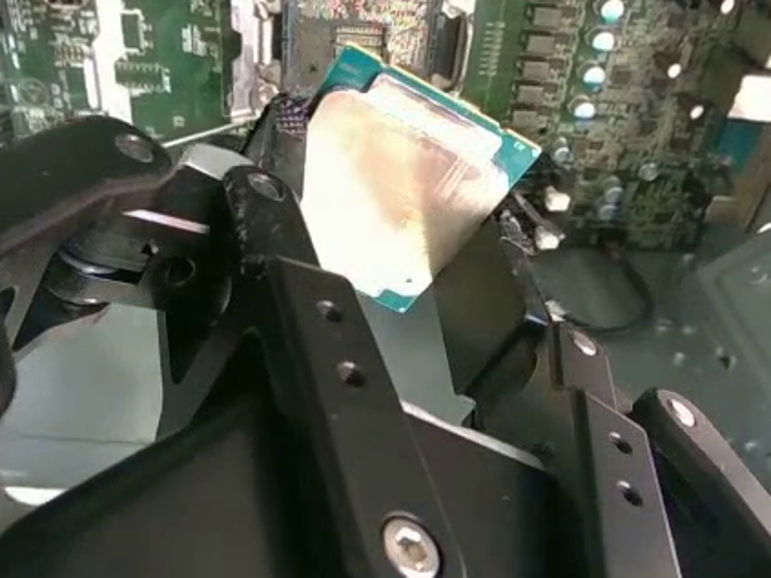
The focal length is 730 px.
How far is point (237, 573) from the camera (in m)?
0.060
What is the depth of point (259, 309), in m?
0.088
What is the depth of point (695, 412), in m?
0.112
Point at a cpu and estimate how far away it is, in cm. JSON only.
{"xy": [423, 175], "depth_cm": 14.3}
